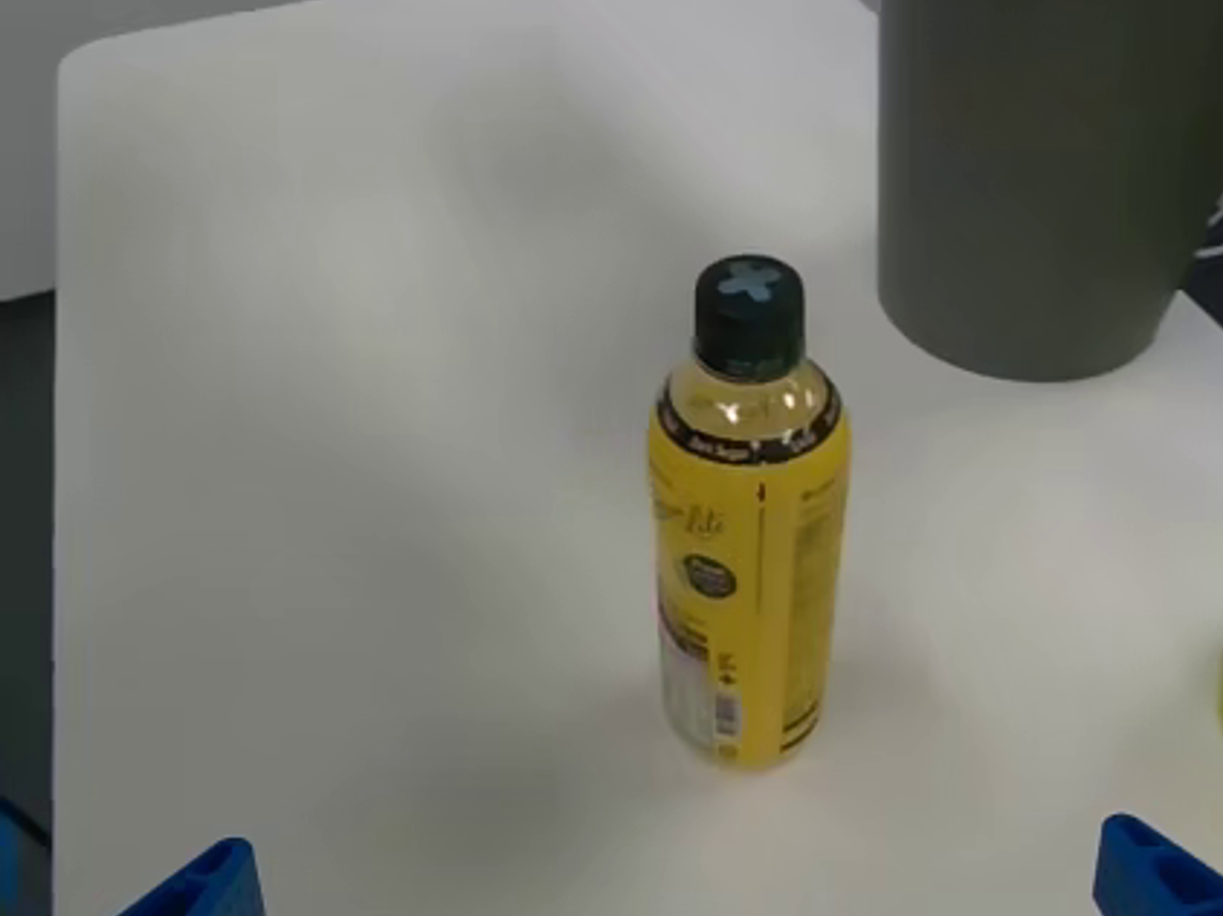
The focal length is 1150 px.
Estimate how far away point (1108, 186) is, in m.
0.49
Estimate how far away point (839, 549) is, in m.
0.38
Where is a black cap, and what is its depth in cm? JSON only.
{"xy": [740, 320], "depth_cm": 30.3}
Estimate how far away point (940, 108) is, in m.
0.50
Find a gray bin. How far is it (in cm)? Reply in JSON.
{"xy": [1073, 30], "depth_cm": 43.8}
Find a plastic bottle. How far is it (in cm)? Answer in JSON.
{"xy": [752, 459], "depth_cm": 32.4}
